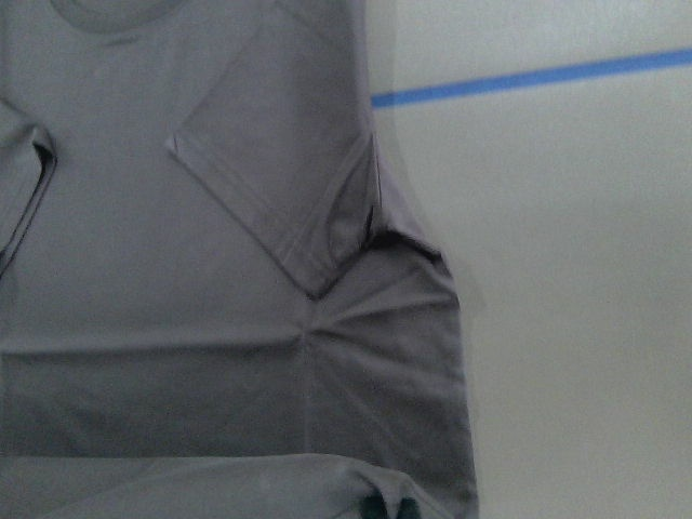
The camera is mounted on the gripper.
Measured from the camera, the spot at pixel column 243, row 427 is 13.9 inches away.
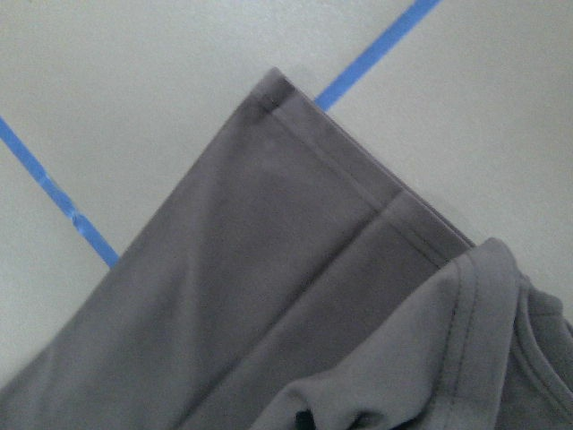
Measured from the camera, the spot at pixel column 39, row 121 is 10.7 inches away.
